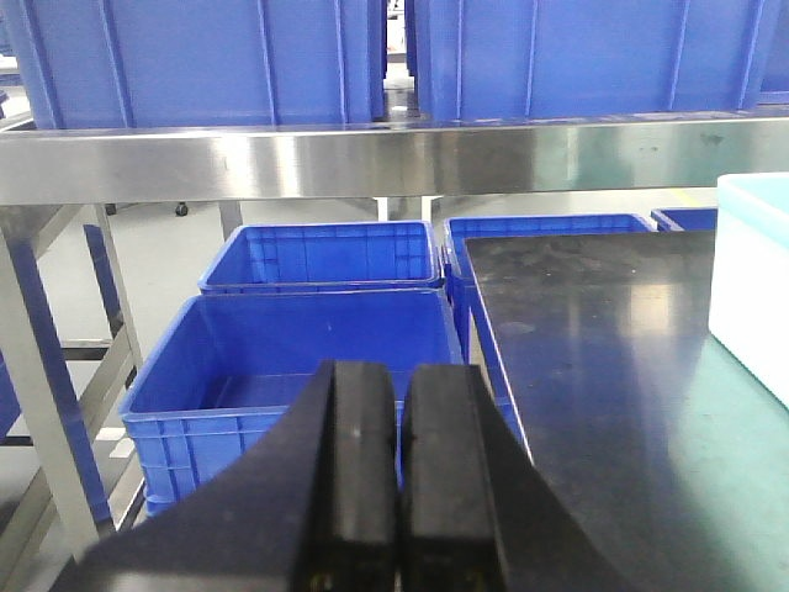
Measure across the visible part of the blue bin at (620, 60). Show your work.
Actual span ≈ 33.0 cm
Edge pixels: (417, 60), (766, 60)
Span in the image = 766 − 417 = 349 px
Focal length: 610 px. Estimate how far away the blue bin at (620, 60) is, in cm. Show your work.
Depth = focal length × actual span ÷ span in the image = 610 × 33.0 ÷ 349 = 57.7 cm
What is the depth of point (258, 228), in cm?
134.1
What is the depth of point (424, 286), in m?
1.05
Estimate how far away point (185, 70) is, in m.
0.57
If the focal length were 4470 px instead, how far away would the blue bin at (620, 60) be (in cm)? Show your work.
Depth = focal length × actual span ÷ span in the image = 4470 × 33.0 ÷ 349 = 422.7 cm
